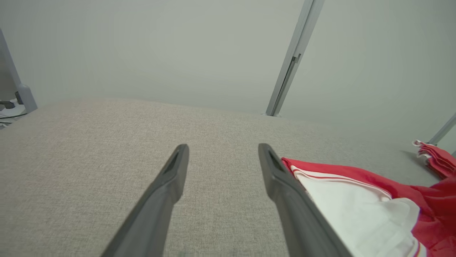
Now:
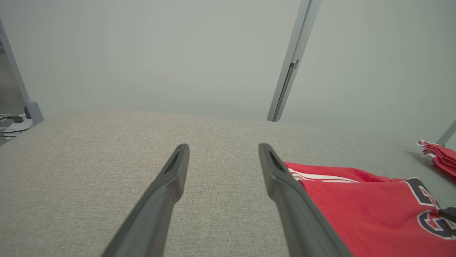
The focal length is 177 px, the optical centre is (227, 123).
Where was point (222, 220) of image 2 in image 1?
[225, 217]
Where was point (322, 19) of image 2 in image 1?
[327, 13]
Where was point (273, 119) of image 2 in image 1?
[272, 112]
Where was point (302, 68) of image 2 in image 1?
[304, 63]
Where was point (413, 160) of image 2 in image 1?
[409, 160]
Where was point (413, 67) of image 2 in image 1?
[412, 67]
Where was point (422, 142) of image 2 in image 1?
[418, 143]
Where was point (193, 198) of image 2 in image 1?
[196, 194]
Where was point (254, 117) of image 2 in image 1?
[253, 110]
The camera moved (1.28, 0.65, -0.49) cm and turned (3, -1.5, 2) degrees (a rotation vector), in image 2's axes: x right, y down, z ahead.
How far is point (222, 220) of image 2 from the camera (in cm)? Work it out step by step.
Same point in image 1: (225, 217)
Lens distortion: small
With the camera's turn undone = (225, 217) rotated by (-3, 1.5, -2) degrees = (233, 229)
Shift in x = 233 − 222 = 11 px
Pixels from centre = 233 − 227 = 6 px
Depth = (focal length × move right − pixels from centre × move ahead) / shift = (177 × 1.28 − 6 × (-0.49)) / 11 = (226.56 − (-2.94)) / 11 = 229.5 / 11 = 20.9 cm
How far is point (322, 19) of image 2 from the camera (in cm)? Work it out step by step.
Same point in image 1: (327, 13)
Lens distortion: small
With the camera's turn undone = (327, 13) rotated by (-3, 1.5, -2) degrees = (326, 21)
Shift in x = 326 − 322 = 4 px, too small to triangulate
Estimated depth ≈ 60.1 cm
